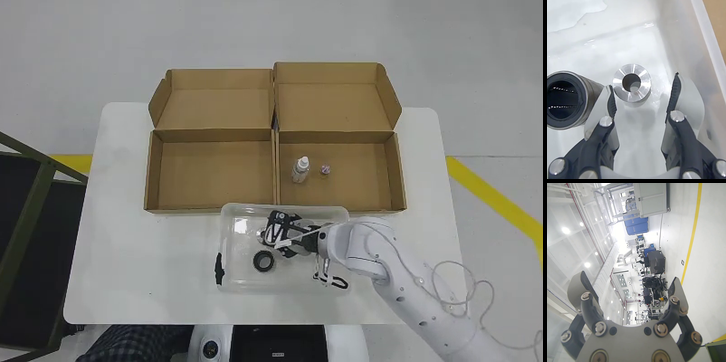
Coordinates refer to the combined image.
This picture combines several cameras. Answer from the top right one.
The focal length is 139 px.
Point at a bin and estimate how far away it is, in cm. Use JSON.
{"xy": [711, 54], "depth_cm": 8.7}
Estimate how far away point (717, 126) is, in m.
0.101
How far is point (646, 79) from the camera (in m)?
0.136
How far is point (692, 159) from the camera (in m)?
0.064
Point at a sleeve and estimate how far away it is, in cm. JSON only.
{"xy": [631, 93], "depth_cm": 13.4}
